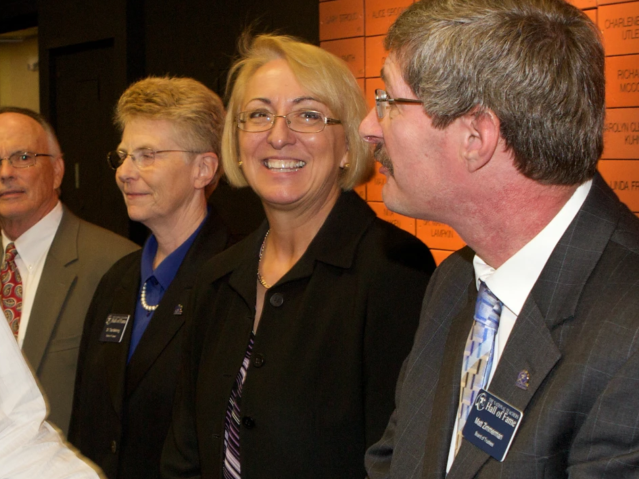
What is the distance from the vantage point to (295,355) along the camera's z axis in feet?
7.89

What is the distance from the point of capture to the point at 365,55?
14.8 ft

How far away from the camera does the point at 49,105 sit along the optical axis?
7067 millimetres

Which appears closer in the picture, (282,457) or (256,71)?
(282,457)

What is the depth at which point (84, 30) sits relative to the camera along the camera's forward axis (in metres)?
6.55

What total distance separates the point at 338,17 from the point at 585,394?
344cm

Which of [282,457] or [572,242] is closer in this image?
[572,242]

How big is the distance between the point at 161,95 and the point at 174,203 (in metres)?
0.41

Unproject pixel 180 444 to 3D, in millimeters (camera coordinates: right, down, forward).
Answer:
(-349, 514, 2678)

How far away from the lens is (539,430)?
1472mm

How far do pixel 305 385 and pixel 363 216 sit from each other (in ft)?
1.57

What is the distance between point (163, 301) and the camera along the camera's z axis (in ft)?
10.2

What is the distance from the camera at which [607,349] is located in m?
1.44

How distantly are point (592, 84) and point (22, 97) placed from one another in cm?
749

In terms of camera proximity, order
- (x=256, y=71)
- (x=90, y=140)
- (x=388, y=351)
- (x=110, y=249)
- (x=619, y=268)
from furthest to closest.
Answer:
(x=90, y=140) > (x=110, y=249) > (x=256, y=71) > (x=388, y=351) > (x=619, y=268)

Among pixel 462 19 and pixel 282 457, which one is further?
pixel 282 457

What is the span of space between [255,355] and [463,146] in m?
0.96

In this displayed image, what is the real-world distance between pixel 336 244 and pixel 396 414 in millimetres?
753

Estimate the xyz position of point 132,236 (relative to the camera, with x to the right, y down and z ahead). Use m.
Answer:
(-1.11, -0.02, 6.40)

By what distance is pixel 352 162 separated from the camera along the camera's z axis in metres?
2.78

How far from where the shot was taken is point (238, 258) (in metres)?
2.76

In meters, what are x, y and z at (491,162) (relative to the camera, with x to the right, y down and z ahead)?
(0.26, -0.11, 1.66)

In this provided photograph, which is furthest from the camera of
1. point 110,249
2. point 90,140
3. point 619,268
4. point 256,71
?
point 90,140
